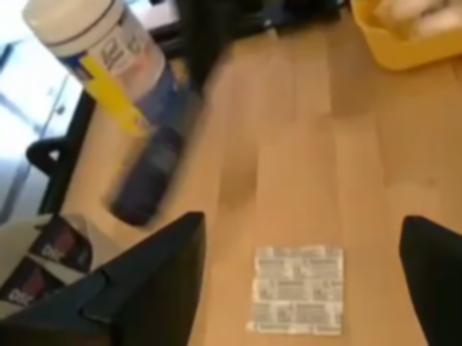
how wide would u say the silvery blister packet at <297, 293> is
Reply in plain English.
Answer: The silvery blister packet at <297, 293> measures 0.088 meters across.
